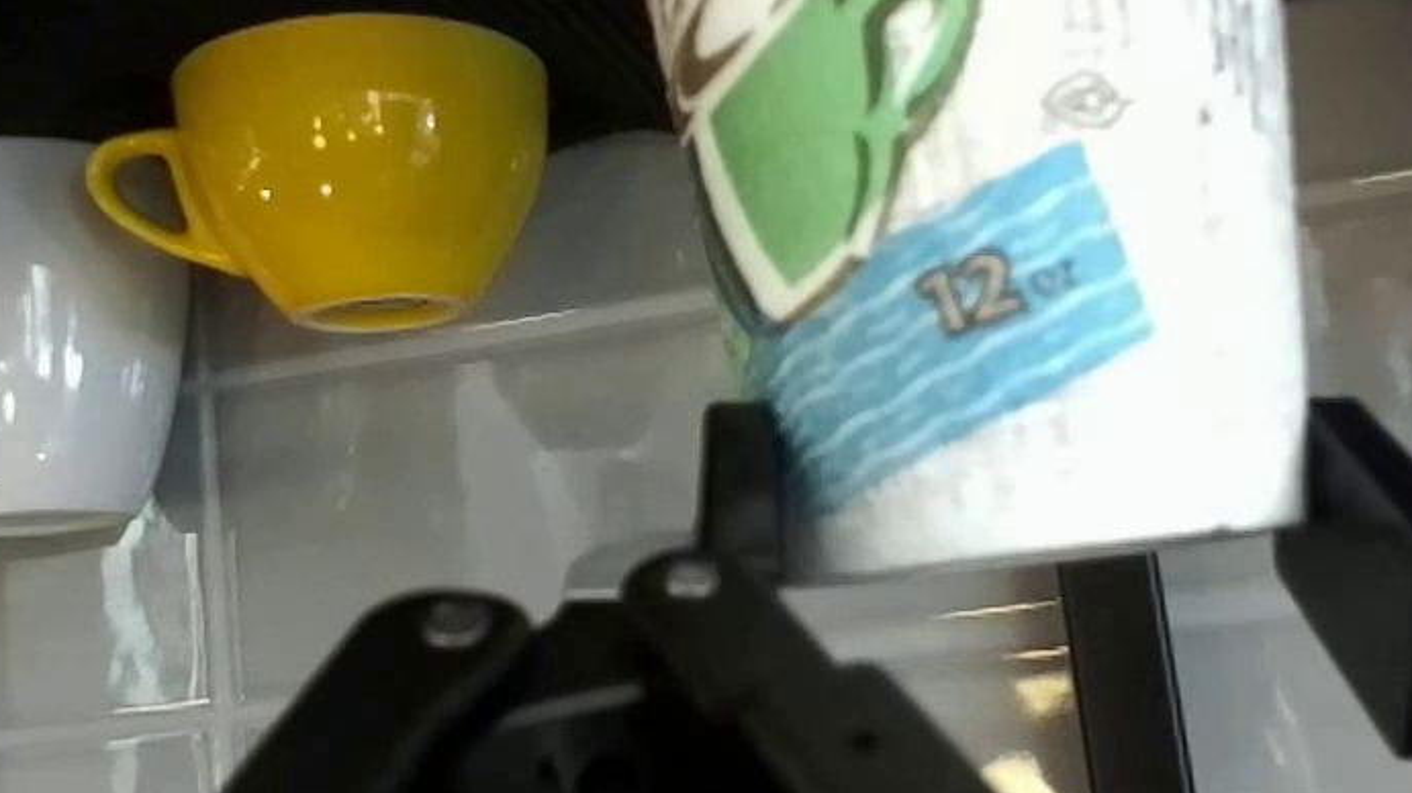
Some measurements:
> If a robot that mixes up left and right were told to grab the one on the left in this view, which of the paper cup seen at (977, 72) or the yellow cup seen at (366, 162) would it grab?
the paper cup
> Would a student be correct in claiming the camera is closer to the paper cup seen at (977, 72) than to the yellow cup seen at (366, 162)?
yes
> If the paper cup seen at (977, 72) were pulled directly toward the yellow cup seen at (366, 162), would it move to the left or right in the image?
left
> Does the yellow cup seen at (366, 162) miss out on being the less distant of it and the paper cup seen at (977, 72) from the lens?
yes
